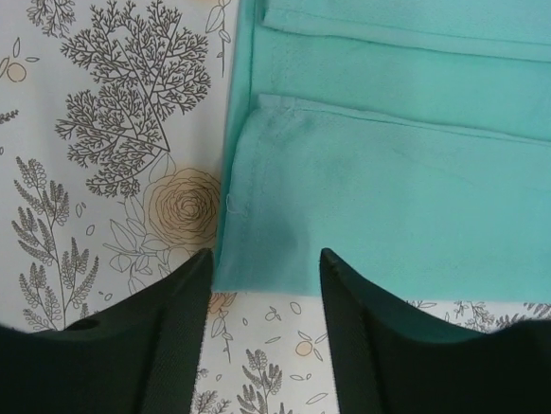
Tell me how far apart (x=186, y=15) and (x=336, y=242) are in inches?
4.89

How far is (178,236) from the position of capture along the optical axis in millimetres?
176

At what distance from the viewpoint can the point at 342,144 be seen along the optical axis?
17.6 centimetres

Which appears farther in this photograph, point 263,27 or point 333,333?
point 263,27

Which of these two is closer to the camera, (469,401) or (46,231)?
(469,401)

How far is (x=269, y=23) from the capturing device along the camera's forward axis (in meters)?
0.154

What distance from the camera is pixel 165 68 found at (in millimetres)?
158

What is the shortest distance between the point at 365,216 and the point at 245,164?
0.068 meters

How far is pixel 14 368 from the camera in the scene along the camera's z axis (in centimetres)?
3.9

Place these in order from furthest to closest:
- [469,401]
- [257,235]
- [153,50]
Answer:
[257,235] > [153,50] > [469,401]

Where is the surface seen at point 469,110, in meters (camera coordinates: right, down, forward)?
(0.095, -0.047, 0.183)

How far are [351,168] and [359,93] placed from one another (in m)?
0.035

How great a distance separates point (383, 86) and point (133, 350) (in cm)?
15.6

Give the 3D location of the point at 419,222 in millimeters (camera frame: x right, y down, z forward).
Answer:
(75, 8, 194)

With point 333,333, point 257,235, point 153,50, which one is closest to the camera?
point 333,333

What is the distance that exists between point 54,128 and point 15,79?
24 millimetres

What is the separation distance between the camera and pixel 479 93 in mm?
181

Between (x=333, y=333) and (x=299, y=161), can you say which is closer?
(x=333, y=333)

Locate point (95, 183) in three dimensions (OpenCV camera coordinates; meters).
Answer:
(-0.081, -0.011, 0.165)

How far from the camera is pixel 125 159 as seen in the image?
164 millimetres

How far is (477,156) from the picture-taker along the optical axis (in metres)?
0.189

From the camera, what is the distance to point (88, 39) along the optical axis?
0.493 feet

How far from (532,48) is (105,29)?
19.5 centimetres
